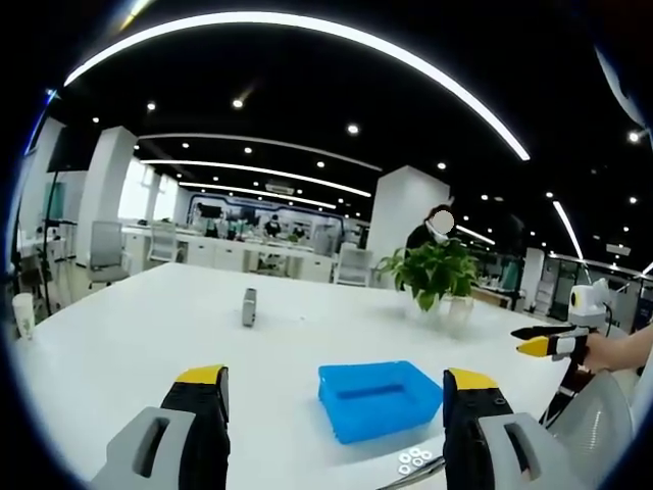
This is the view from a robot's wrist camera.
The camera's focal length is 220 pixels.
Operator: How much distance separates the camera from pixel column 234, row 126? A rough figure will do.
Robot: 271 cm
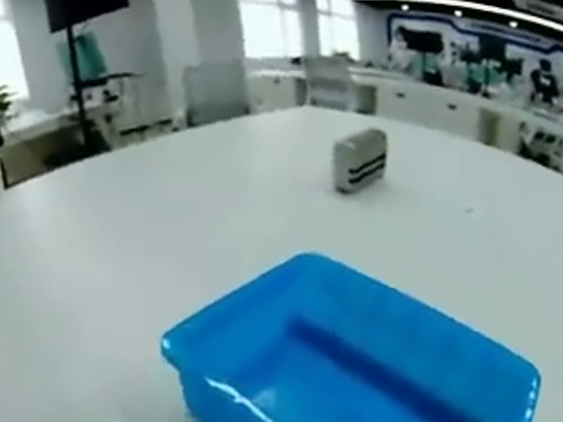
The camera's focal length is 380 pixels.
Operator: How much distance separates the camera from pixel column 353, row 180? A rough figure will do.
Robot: 49 cm
